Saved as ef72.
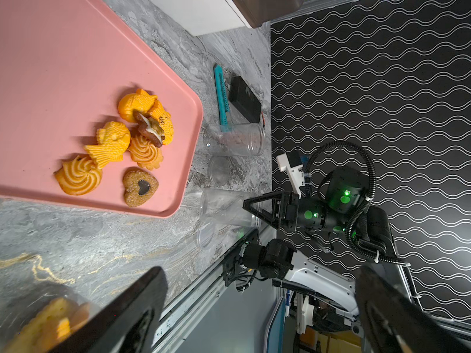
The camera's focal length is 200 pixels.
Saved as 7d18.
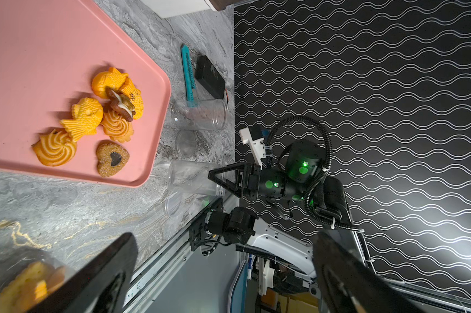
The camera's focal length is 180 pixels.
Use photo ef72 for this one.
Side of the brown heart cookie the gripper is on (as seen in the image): right
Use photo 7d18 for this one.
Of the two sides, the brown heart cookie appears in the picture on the left.
